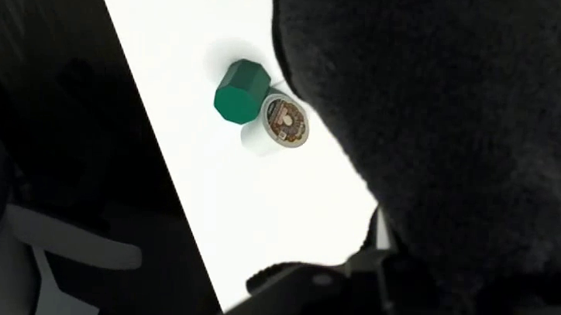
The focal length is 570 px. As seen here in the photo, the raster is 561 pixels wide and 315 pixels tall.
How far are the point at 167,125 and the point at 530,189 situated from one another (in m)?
0.48

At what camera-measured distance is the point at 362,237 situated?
1.985 feet

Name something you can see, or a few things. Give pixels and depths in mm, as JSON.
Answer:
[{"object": "towel", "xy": [449, 89], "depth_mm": 123}]

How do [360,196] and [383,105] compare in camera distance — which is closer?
[383,105]

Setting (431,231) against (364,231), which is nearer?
(431,231)

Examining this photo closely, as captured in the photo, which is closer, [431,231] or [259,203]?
[431,231]

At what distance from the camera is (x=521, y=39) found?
4.84 inches

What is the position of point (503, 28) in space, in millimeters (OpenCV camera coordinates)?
(49, -28, 123)

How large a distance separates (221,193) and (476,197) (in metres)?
0.51

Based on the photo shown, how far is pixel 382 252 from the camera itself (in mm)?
140

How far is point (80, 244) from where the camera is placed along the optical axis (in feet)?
3.35

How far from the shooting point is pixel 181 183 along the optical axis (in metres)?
0.62

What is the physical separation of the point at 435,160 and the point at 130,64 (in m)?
0.45

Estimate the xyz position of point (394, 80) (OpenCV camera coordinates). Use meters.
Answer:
(0.026, -0.017, 0.127)

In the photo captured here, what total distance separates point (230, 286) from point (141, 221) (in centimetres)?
48.8

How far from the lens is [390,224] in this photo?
0.13 metres

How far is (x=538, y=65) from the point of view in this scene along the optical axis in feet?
0.40

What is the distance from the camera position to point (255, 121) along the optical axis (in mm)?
484
